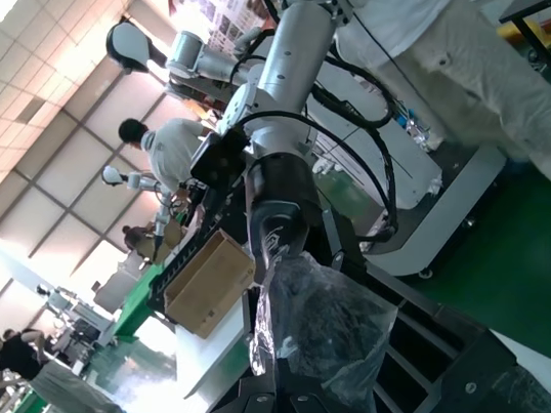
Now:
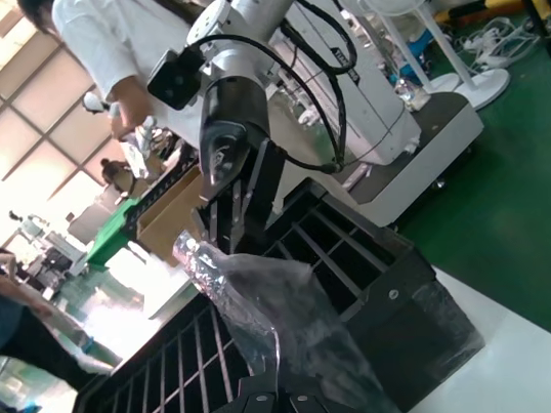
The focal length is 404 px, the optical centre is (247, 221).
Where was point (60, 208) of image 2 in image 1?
[86, 278]
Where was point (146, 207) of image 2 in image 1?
[172, 277]
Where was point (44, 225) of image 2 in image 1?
[71, 298]
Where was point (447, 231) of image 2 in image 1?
[486, 271]
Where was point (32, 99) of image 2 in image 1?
[55, 177]
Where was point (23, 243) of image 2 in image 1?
[51, 317]
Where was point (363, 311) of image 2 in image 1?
[436, 409]
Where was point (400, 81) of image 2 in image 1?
[410, 122]
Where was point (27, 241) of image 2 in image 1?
[54, 315]
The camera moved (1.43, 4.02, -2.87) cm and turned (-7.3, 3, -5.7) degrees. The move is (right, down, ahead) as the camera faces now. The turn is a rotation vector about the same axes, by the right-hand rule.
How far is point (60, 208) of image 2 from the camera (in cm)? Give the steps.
In image 1: (86, 278)
Lens distortion: small
With the camera's turn undone = (86, 278) rotated by (7.3, -3, 5.7) degrees = (60, 209)
Parallax in y = 209 − 208 = 1 px, too small to triangulate
Estimated depth ≈ 633.9 cm
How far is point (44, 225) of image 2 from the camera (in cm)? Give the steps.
In image 1: (71, 298)
Lens distortion: small
With the camera's turn undone = (71, 298) rotated by (7.3, -3, 5.7) degrees = (43, 228)
Parallax in y = 228 − 225 = 3 px, too small to triangulate
Estimated depth ≈ 598.2 cm
